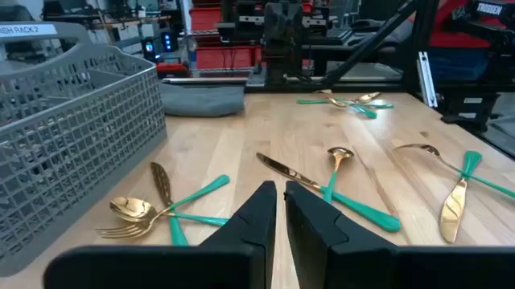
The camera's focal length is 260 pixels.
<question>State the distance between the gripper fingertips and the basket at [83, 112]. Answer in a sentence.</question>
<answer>The distance separating the basket at [83, 112] from the fingertips is 0.290 meters.</answer>
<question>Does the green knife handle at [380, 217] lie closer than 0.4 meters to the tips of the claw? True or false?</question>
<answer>true</answer>
